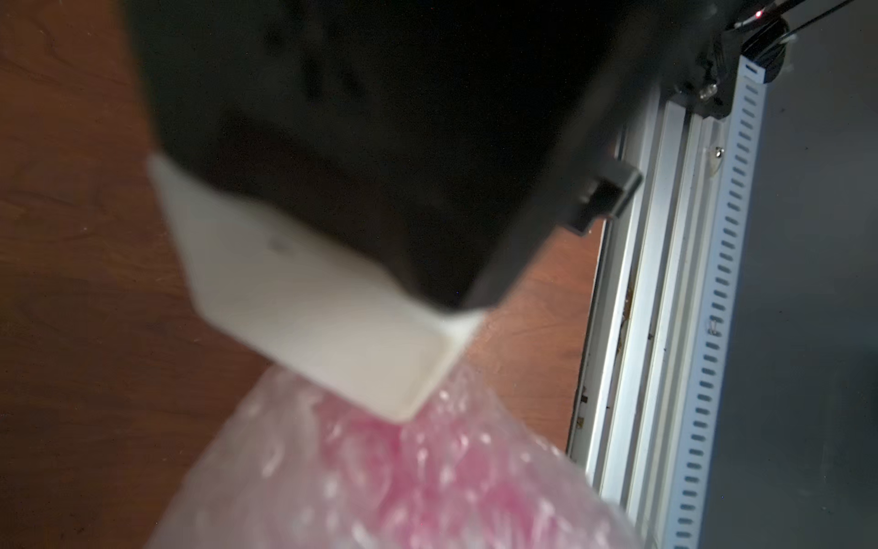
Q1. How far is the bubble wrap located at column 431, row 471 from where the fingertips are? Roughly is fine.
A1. It measures 3 centimetres.

